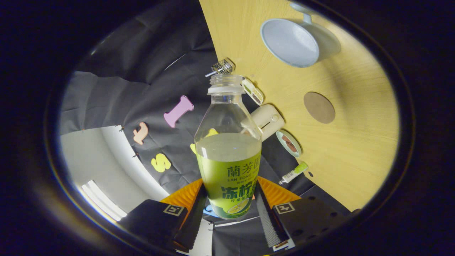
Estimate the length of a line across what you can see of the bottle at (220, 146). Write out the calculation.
Actual size ≈ 5.0 cm
Opposite edges: (195, 146), (261, 146)
Size in pixels = 261 - 195 = 66 px
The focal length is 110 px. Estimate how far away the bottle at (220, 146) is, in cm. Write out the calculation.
Distance = focal length · actual size / size in pixels = 110 · 5.0 / 66 = 8.3 cm
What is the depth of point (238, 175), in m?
0.08
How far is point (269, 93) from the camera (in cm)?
52.1
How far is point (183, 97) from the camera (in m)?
0.81
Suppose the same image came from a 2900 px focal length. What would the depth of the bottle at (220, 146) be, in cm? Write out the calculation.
Distance = focal length · actual size / size in pixels = 2900 · 5.0 / 66 = 219.7 cm
